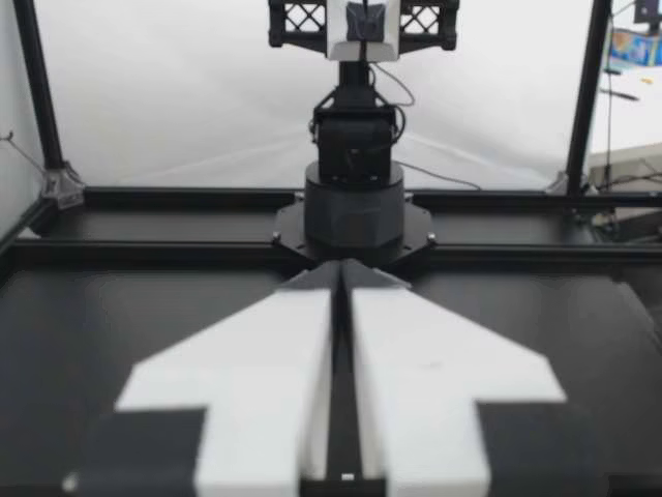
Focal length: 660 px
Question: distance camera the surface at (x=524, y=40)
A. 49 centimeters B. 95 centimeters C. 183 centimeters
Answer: B

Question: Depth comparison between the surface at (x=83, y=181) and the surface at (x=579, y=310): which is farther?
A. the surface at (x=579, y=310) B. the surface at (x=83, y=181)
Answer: B

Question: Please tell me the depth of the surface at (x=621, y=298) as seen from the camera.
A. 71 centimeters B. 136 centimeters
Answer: A

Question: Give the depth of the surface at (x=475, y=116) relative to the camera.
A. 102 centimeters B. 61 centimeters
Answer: A

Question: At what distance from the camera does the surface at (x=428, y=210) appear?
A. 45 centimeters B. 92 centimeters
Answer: B

